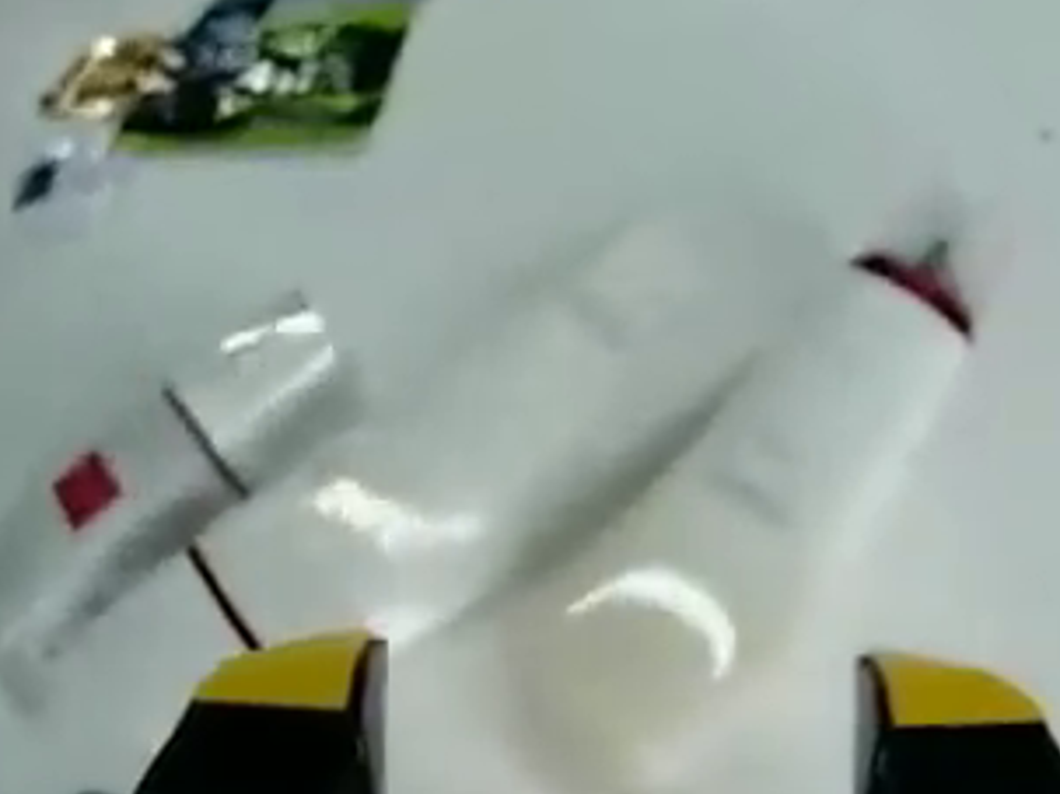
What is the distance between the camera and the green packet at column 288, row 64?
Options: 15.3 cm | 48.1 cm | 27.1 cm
27.1 cm

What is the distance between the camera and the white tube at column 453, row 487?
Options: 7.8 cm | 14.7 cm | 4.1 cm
14.7 cm

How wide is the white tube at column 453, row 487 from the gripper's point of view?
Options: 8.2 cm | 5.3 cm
5.3 cm

